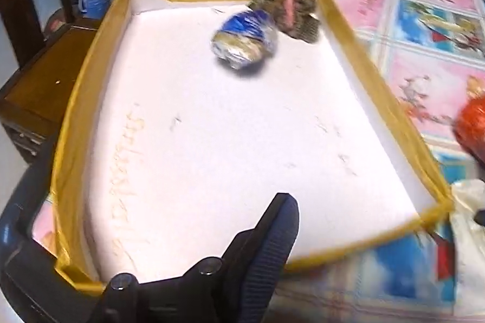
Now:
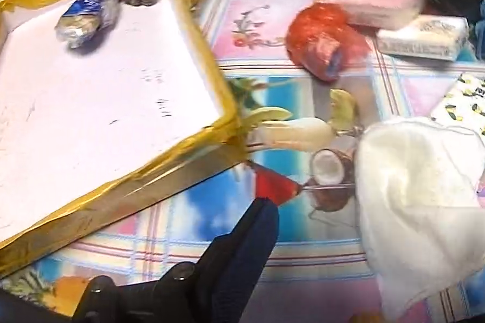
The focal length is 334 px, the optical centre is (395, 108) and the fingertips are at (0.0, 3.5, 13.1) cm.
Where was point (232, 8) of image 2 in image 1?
[395, 70]
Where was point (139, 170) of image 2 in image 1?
[369, 239]
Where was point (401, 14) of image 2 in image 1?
out of view
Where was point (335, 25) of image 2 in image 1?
out of view
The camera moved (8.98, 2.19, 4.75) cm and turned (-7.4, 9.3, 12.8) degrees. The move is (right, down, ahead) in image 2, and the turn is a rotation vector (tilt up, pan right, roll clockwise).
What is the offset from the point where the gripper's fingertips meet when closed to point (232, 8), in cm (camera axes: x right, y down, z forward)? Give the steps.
Match in image 1: (395, 70)
Lens distortion: too large to triangulate
Depth ≈ 28.7 cm
Right of the camera ≈ -15.8 cm
Down from the camera ≈ -9.8 cm
From the fingertips = (right, down, depth) - fingertips = (-15.8, -9.8, 28.7) - (0.0, 3.5, 13.1) = (-15.8, -13.3, 15.6) cm
Would closing now pinch that exact spot? no
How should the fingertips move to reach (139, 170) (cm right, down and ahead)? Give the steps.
Match in image 1: (369, 239)
Lens distortion: too large to triangulate
Depth ≈ 11.5 cm
Right of the camera ≈ -11.4 cm
Down from the camera ≈ 2.8 cm
From the fingertips = (right, down, depth) - fingertips = (-11.4, 2.8, 11.5) - (0.0, 3.5, 13.1) = (-11.4, -0.7, -1.6) cm
Would closing now pinch that exact spot? no
